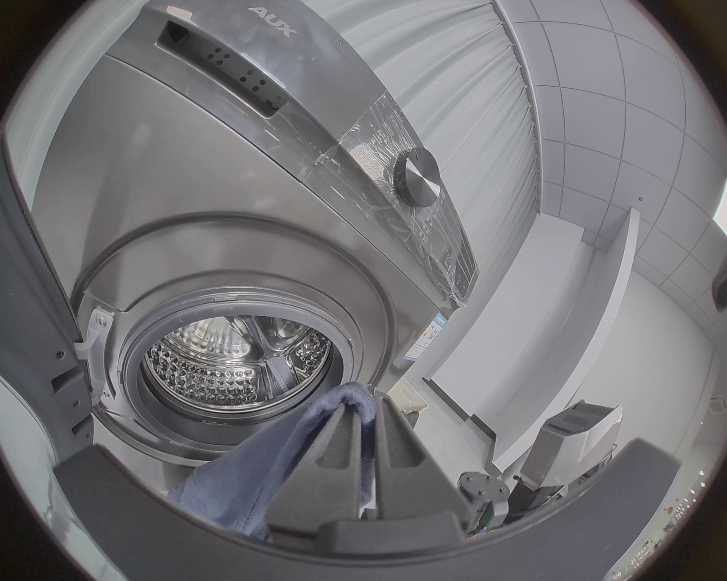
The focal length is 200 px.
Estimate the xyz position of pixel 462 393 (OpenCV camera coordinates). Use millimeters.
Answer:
(1226, 1288, 2106)

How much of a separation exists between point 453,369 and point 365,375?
2.405 m

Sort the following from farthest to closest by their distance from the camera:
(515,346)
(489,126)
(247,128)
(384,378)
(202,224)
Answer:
(515,346), (489,126), (384,378), (202,224), (247,128)

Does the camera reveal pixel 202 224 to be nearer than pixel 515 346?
Yes

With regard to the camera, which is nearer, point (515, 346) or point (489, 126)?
point (489, 126)

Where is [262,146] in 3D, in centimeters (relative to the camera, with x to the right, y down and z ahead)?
(-6.9, -9.9, 10.7)

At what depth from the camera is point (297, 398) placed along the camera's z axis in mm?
360

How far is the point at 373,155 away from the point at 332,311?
16.7 cm

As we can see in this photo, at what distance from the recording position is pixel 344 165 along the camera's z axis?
0.140 metres

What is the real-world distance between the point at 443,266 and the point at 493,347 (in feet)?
8.031

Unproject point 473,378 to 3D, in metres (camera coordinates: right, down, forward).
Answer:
(1.341, 1.090, 2.100)

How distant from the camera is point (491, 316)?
221.0 cm

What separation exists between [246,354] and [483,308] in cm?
261.1

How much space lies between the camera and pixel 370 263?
207 millimetres

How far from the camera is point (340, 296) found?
22.4 centimetres

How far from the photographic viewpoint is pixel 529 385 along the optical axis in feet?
5.805

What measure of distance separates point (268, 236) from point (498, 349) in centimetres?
266.4

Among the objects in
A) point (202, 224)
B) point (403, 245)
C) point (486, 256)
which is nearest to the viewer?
point (202, 224)

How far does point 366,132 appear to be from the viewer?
0.439 feet

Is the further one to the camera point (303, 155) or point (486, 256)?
point (486, 256)

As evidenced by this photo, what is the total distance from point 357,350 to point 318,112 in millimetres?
282

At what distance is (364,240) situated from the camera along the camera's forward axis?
0.617 feet

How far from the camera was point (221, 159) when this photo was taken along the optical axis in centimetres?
9.8
